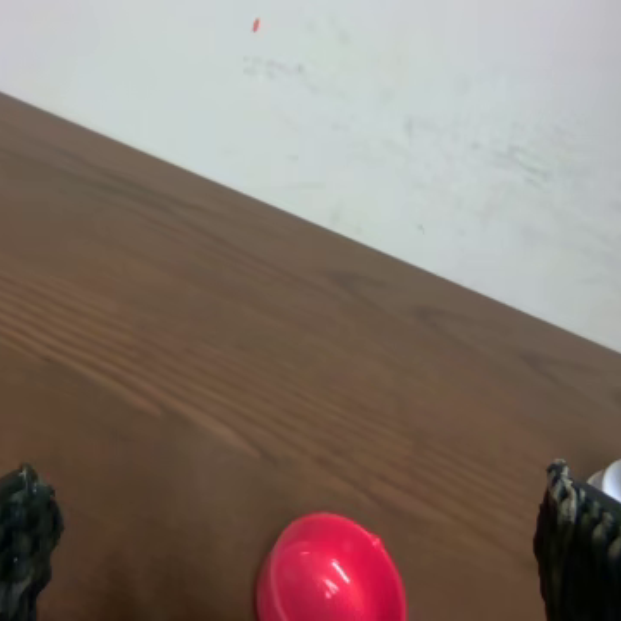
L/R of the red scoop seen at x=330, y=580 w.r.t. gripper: Right
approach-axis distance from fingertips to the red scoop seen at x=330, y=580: 10.9 cm
